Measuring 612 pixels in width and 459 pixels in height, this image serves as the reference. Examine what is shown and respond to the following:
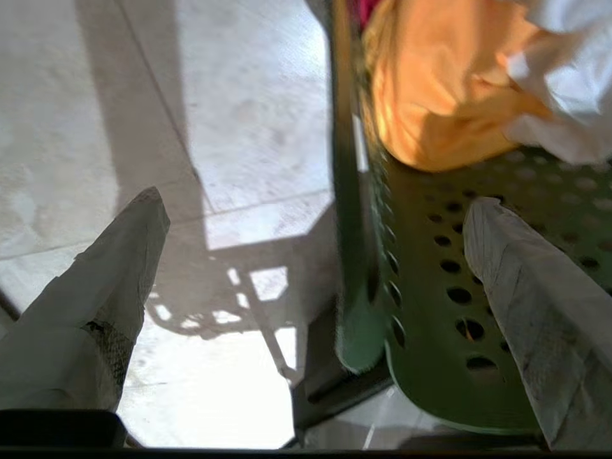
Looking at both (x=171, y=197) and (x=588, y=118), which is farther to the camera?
(x=171, y=197)

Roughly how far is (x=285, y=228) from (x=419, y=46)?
313mm

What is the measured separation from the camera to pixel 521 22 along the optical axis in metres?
0.332

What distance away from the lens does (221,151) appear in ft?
1.676

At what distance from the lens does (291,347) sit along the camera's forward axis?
742 millimetres

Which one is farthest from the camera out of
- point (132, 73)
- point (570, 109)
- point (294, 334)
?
point (294, 334)

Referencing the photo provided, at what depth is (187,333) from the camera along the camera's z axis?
71.9 cm

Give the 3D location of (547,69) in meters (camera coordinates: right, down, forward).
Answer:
(0.182, -0.121, 0.328)

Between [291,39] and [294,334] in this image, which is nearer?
[291,39]

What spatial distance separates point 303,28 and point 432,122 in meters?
0.166

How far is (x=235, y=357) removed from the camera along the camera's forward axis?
2.493ft

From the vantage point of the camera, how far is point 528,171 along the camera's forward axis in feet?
1.311

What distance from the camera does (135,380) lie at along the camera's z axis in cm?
80.1

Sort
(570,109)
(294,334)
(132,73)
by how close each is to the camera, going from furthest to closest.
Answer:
(294,334) > (132,73) > (570,109)

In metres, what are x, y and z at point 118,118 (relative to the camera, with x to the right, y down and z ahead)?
(-0.222, -0.131, 0.479)

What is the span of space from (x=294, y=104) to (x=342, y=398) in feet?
1.041

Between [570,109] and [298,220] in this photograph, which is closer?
[570,109]

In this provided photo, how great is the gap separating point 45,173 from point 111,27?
0.218 m

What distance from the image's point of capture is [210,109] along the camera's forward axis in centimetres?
48.0

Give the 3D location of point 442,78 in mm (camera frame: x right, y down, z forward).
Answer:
(113, -126, 354)

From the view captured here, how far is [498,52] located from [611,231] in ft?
0.535

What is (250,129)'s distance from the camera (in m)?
0.497

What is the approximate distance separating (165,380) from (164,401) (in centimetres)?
7.7
